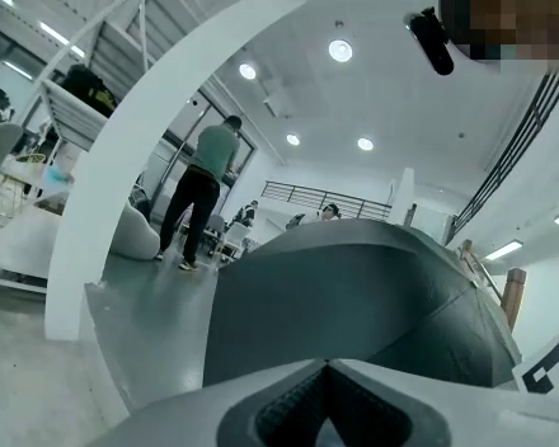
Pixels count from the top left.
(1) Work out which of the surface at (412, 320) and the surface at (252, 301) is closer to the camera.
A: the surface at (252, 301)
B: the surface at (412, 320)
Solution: B
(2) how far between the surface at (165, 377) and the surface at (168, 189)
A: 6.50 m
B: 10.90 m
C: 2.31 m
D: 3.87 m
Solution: A
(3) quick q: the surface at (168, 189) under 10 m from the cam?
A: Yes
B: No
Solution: A
